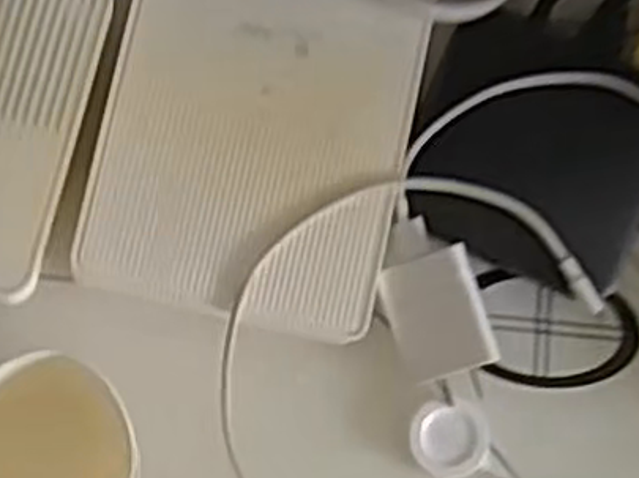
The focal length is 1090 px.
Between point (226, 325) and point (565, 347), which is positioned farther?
point (565, 347)

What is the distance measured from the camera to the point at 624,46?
0.532 metres

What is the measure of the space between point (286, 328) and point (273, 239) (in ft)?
0.128

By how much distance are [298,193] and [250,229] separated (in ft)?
0.087

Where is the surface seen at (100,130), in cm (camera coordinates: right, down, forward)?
(-9.4, -4.7, 46.6)

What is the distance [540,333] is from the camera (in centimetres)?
52.3

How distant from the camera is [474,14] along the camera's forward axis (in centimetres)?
50.4

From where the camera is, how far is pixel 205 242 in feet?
1.535

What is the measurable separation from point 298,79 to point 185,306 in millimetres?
110

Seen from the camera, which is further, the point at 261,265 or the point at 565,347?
the point at 565,347

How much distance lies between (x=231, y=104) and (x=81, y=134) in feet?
0.218

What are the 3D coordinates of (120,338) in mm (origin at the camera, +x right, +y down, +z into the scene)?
(-85, 42, 461)

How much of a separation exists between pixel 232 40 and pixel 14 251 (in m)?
0.132

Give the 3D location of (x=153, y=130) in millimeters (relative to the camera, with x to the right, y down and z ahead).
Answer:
(-72, -47, 472)

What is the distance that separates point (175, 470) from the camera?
0.465 metres

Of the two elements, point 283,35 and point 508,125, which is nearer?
point 283,35

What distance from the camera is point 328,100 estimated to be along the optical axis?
1.577ft

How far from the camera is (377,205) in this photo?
48.0 cm

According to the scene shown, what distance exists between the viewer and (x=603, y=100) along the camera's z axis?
1.783 ft

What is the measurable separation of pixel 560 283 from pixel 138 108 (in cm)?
20.1

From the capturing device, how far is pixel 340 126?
48.0cm
